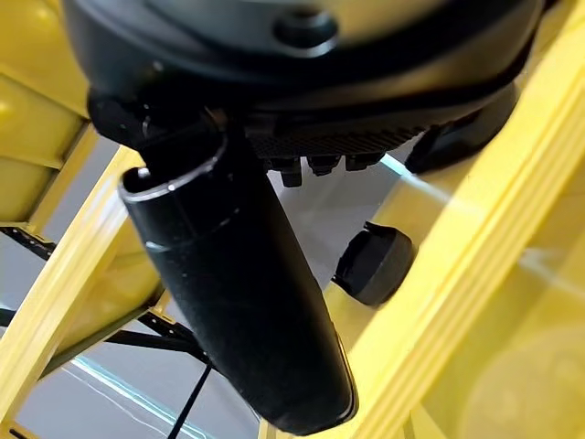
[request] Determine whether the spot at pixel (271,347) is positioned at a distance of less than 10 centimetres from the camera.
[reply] Yes
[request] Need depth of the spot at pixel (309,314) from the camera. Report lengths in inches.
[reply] 2.6 inches
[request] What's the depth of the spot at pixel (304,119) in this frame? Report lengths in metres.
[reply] 0.054 metres
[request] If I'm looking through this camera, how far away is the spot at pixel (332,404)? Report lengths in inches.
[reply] 3.0 inches
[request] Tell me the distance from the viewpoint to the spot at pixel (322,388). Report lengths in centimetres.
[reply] 7.2 centimetres
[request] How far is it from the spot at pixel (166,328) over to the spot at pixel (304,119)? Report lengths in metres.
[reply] 0.861 metres
